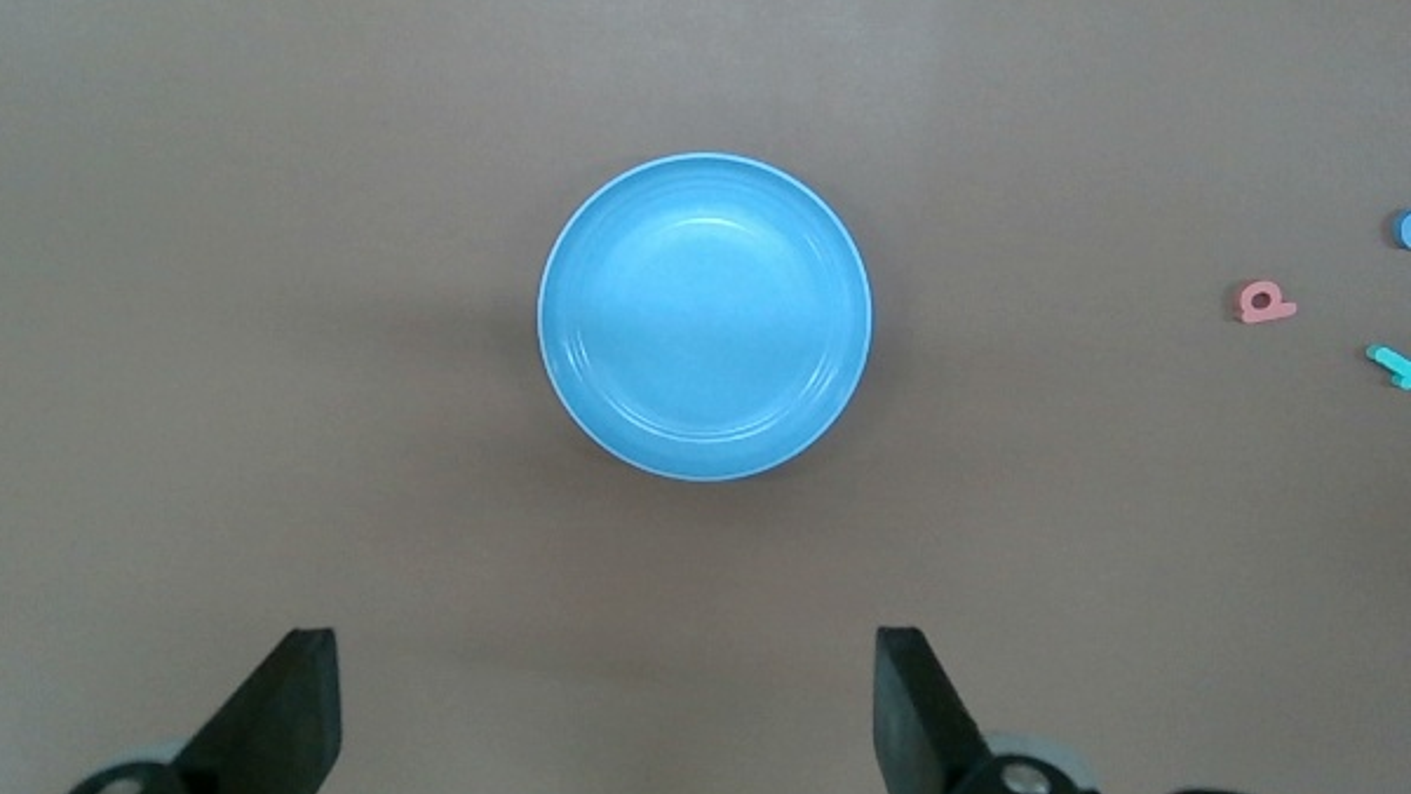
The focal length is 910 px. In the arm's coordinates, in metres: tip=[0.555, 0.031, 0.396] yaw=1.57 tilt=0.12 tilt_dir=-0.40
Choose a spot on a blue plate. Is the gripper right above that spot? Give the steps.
Blue plate: at (705, 320)
Spot straight below the gripper: (681, 273)
Gap right in the image ≈ 0.014 m
Gap up in the image ≈ -0.029 m
Image right, in the arm's axes = (cos(yaw), sin(yaw)) = (cos(1.57), sin(1.57)) = (0.001, 1.000)
Image up, in the arm's axes = (-sin(yaw), cos(yaw)) = (-1.000, 0.001)
Move = gap right * image right + gap up * image up = 0.014 * (0.001, 1.000) + (-0.029) * (-1.000, 0.001) = (0.029, 0.014) m
New position = tip + move = (0.555, 0.031) + (0.029, 0.014) = (0.584, 0.045) m
Distance to move = sqrt(0.029^2 + 0.014^2) = 0.032 m
Lined up (within 0.02 m)? 0.032 >= 0.02, so no
